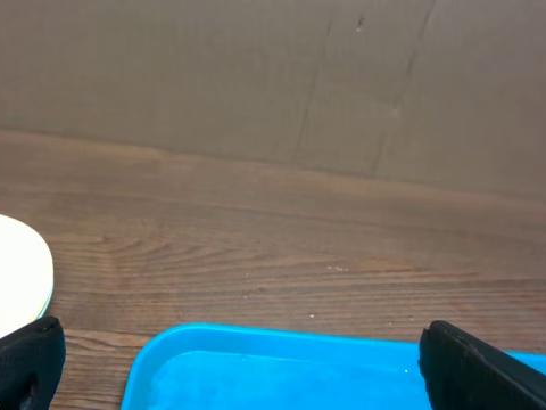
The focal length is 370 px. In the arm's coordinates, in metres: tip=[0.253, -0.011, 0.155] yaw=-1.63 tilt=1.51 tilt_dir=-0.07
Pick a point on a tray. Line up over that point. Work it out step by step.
Tray: at (275, 365)
Spot straight below the gripper: below the image
Error right in the image ≈ 0.056 m
Error up in the image ≈ 0.121 m
Image right, in the arm's axes = (cos(yaw), sin(yaw)) = (cos(-1.63), sin(-1.63)) = (-0.059, -0.998)
Image up, in the arm's axes = (-sin(yaw), cos(yaw)) = (0.998, -0.059)
Move = error right × image right + error up × image up = 0.056 × (-0.059, -0.998) + 0.121 × (0.998, -0.059) = (0.117, -0.063) m
Goal = tip + move = (0.253, -0.011) + (0.117, -0.063) = (0.370, -0.074) m
Distance to move = √(0.117² + (-0.063)²) = 0.133 m
Lined up before the move (within 0.02 m)? 0.133 ≥ 0.02, so no
